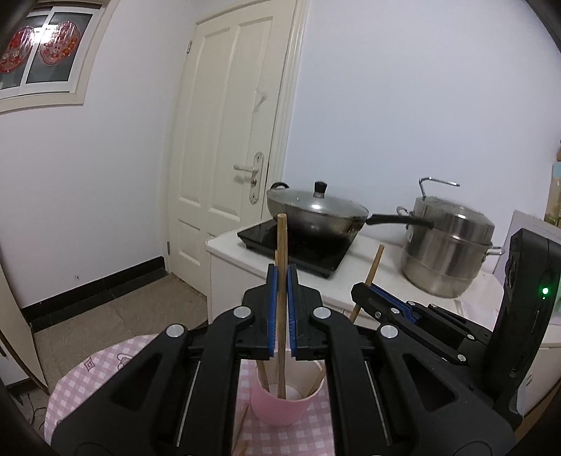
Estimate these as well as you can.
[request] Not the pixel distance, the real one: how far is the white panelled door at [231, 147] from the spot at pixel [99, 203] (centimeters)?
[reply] 95 cm
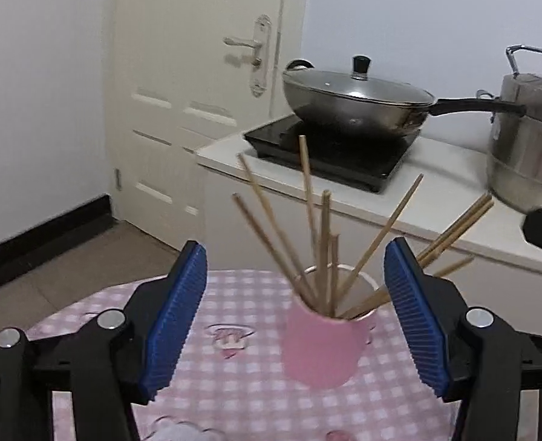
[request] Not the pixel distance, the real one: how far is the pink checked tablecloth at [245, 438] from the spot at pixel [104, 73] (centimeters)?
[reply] 163 cm
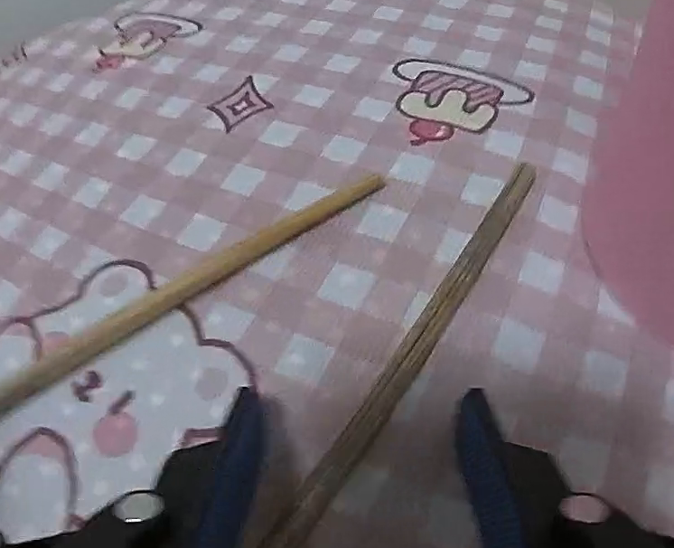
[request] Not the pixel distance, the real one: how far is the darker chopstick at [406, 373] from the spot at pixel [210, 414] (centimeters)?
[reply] 5 cm
